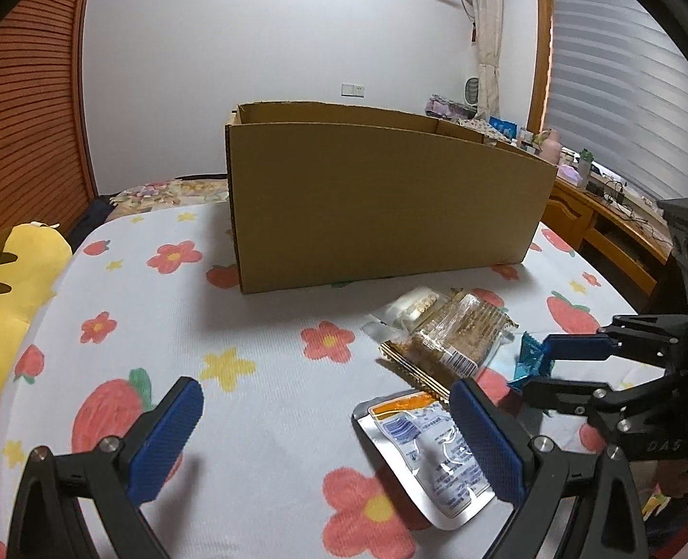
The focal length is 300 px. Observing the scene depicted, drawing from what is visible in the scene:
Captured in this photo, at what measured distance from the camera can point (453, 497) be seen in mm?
98

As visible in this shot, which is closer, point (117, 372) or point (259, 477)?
point (259, 477)

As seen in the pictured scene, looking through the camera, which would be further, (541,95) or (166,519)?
(541,95)

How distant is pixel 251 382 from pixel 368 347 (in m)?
0.076

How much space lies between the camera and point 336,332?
194 mm

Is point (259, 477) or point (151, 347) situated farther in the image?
point (151, 347)

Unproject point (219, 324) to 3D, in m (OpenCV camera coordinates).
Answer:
(-0.084, 0.030, 0.186)

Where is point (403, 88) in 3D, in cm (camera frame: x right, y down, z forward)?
(46.7, -145.8, 189.8)

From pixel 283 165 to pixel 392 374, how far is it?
0.455 feet

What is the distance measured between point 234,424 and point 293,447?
33 mm

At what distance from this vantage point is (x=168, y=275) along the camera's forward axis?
223mm

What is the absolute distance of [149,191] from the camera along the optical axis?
3.286ft

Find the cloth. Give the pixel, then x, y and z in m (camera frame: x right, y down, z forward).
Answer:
(258, 312), at (-0.060, 0.023, 0.200)

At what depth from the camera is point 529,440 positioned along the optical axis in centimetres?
6.4

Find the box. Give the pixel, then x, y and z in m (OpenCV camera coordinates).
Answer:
(378, 215), at (0.024, -0.045, 0.206)

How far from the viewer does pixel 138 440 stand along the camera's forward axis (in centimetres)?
5.9

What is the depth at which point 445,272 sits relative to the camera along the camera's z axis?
26.7 cm

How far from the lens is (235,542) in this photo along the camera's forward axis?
8.2cm

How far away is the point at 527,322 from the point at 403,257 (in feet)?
0.412
